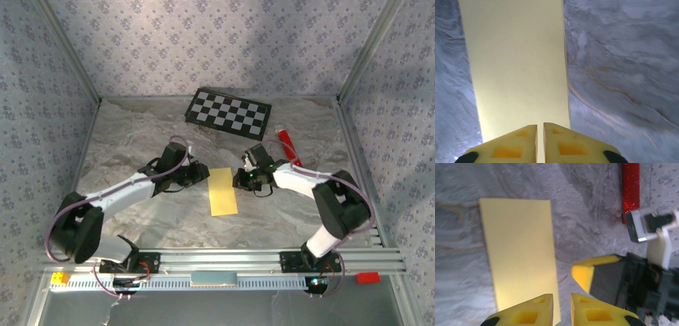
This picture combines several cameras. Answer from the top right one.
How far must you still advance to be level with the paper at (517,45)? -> About 57 millimeters
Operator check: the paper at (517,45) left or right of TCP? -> Left
